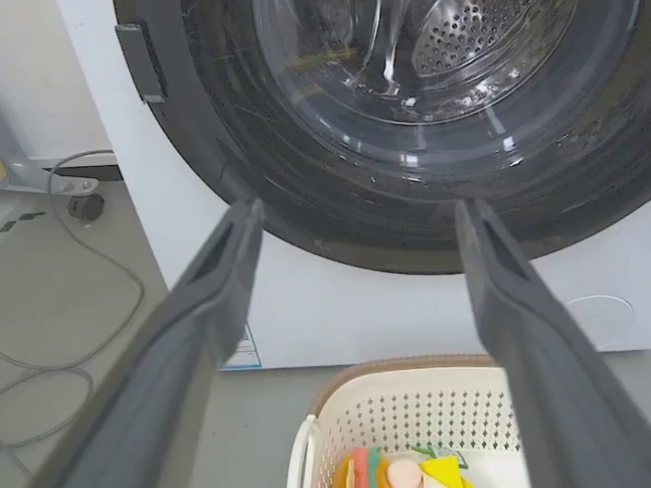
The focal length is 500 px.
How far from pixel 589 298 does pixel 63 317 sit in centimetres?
78.4

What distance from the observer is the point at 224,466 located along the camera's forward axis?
0.628 metres

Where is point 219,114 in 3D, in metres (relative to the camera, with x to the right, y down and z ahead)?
(-0.089, -0.107, 0.406)

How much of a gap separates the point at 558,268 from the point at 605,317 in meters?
0.115

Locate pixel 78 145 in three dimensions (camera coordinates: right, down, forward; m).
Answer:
(-0.530, -0.213, 1.079)

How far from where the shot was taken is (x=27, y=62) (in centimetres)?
95.8

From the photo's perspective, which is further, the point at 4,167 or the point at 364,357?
the point at 4,167

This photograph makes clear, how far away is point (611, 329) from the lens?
59.7cm

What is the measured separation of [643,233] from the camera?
49.2 cm

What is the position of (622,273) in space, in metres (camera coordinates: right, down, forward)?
(0.331, 0.034, 0.532)

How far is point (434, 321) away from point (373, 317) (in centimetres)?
7.3

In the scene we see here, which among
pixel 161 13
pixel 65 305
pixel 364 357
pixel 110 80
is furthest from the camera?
pixel 65 305

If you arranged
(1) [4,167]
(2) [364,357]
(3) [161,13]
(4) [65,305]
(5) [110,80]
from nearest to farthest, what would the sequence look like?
(3) [161,13], (5) [110,80], (2) [364,357], (4) [65,305], (1) [4,167]

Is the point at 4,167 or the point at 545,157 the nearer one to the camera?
the point at 545,157

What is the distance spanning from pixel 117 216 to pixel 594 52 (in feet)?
3.046

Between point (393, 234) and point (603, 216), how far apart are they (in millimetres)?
193

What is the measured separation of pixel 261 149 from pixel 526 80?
9.85 inches

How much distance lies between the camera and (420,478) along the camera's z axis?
0.506 meters

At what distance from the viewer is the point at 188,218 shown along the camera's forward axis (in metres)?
0.513

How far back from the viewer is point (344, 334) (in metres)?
0.621

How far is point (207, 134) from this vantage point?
1.358 ft

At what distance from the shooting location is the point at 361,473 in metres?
0.506

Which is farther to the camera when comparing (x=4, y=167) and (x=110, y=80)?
(x=4, y=167)
